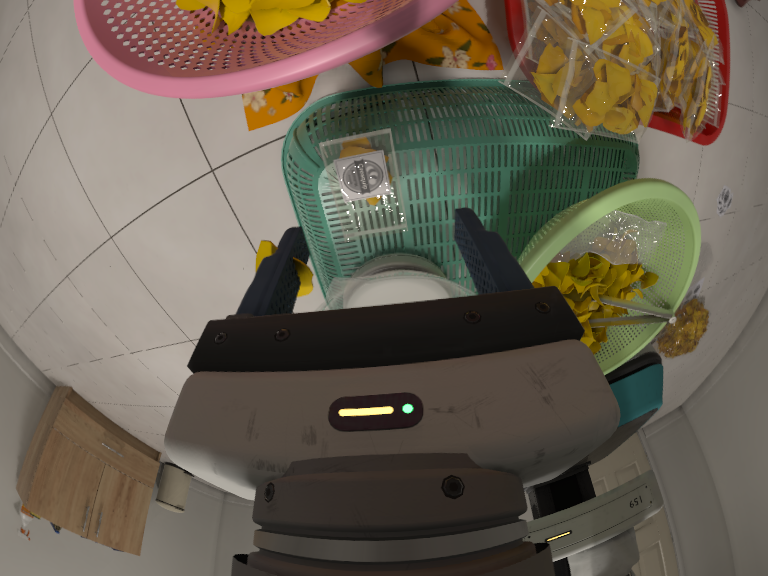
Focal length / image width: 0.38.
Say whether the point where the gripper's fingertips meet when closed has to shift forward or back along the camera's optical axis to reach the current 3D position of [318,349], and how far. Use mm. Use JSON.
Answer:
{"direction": "back", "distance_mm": 91}

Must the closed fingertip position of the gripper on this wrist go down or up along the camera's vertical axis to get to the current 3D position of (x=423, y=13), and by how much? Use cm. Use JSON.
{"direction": "up", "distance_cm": 9.6}

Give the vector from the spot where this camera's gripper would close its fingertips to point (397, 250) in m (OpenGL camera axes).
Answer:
(0.018, 0.010, -0.161)

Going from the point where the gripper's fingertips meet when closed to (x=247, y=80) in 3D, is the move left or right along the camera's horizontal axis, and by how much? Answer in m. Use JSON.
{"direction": "left", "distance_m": 0.066}

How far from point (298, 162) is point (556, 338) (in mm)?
287

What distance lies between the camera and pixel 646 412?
34.7cm

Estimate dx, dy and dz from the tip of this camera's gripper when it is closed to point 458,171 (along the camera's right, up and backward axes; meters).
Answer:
(0.076, 0.083, -0.103)

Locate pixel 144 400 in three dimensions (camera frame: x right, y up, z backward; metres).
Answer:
(-0.949, -0.446, -0.810)

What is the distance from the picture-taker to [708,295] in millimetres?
554

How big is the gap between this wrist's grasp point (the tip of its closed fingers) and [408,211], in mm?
142

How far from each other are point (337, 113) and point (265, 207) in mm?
183

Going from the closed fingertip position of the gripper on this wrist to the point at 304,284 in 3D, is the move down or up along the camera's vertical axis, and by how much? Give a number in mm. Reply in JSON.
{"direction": "down", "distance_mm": 30}

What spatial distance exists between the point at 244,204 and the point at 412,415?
1.352 feet

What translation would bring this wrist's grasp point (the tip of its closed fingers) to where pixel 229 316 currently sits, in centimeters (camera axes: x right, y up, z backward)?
(-5.5, -4.3, 6.4)

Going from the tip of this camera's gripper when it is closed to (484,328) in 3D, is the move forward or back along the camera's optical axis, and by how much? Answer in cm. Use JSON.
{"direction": "back", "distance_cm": 9.2}

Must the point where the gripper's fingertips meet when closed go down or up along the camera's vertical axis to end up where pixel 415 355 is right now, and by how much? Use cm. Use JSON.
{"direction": "down", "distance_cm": 4.8}

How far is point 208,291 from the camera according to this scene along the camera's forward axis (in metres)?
0.476

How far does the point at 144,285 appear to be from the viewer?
459 mm

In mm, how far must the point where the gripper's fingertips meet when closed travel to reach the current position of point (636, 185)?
218

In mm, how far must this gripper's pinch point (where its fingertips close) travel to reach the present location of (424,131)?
239
